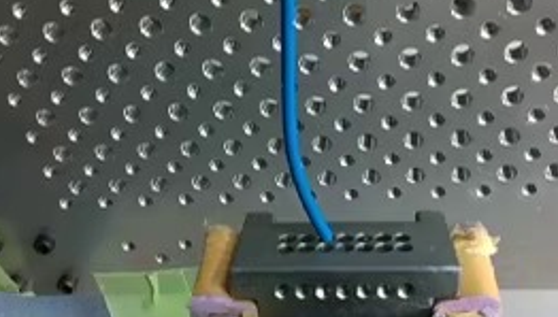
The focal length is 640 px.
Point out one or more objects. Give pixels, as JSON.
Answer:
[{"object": "blue cable", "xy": [288, 43]}, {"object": "black connector", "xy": [343, 275]}]

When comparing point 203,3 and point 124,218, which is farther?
point 124,218

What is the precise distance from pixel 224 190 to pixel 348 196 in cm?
5.8

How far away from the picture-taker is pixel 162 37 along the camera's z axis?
0.257m

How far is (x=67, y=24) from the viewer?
0.261 metres

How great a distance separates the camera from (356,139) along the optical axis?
0.274 m

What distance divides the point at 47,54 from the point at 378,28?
134 millimetres

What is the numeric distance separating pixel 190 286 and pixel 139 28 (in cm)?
15.2

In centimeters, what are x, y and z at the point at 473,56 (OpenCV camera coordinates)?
(7.5, -3.9, 24.2)

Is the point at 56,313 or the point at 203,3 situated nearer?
the point at 203,3

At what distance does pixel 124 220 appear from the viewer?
325mm

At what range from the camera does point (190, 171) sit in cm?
29.9

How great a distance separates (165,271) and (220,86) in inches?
4.89

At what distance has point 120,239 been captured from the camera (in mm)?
335

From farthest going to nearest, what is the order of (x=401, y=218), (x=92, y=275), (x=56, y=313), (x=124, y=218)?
(x=56, y=313)
(x=92, y=275)
(x=124, y=218)
(x=401, y=218)

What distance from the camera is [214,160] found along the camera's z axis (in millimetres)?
294

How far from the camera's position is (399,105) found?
0.853ft

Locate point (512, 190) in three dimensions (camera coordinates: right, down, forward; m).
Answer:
(0.104, 0.014, 0.279)
